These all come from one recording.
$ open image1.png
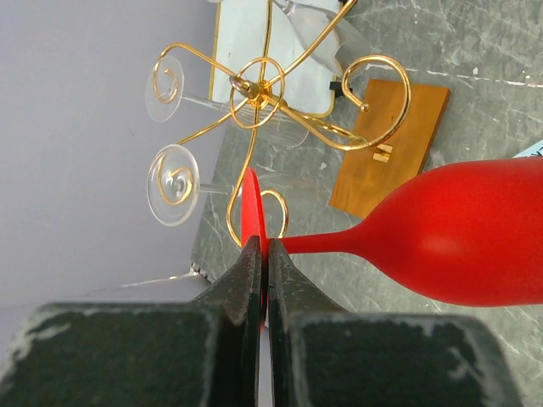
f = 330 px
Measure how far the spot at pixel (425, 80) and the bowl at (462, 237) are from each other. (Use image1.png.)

Roughly 16.3in

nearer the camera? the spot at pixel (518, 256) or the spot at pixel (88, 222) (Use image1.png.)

The spot at pixel (518, 256)

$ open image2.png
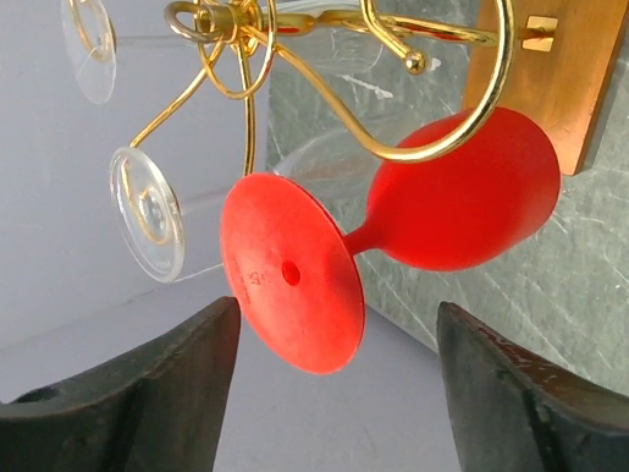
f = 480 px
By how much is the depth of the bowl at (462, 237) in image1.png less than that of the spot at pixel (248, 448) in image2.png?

13.6in

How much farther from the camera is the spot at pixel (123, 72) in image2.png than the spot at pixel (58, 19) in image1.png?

3.7in

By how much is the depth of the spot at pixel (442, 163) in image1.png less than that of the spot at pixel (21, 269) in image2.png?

4.0in

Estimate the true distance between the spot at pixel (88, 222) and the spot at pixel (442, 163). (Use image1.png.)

Roughly 23.3in

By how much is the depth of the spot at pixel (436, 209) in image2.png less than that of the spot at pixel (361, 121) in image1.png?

12.8in

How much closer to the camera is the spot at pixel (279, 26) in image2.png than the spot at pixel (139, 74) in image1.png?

14.3in

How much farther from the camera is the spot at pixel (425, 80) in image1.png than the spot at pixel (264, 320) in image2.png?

11.5in

